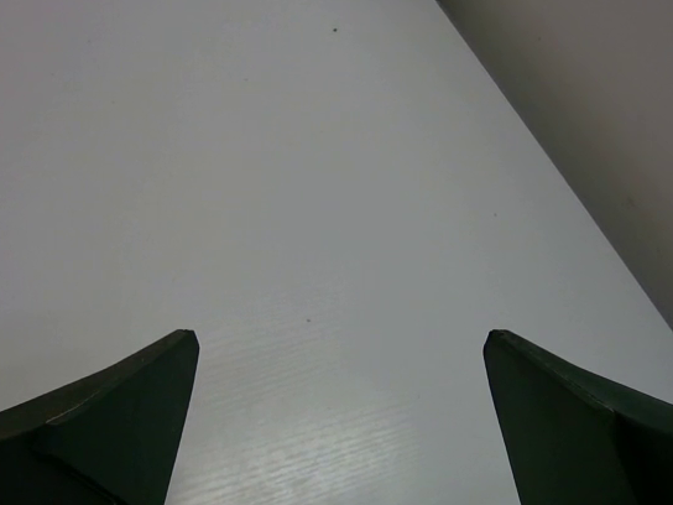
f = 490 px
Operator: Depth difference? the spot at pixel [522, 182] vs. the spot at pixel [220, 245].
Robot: Approximately 13.7 centimeters
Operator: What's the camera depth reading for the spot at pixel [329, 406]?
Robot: Approximately 28.5 centimeters
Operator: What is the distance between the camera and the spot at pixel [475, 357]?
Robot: Approximately 33.4 centimeters
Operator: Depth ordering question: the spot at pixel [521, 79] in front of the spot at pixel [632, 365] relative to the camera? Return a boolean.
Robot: False
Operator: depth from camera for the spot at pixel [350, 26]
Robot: Approximately 52.6 centimeters
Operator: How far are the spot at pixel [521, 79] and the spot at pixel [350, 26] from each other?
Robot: Approximately 22.5 centimeters
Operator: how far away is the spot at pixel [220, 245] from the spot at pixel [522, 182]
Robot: Approximately 29.6 centimeters
